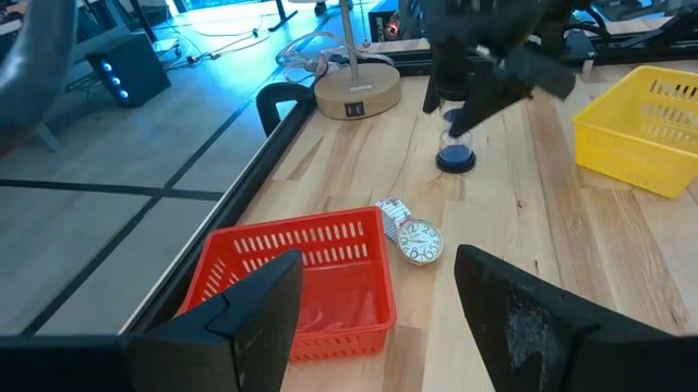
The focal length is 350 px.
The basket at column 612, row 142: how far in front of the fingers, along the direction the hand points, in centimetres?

22.8

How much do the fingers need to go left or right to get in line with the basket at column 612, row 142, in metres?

right by 0.232

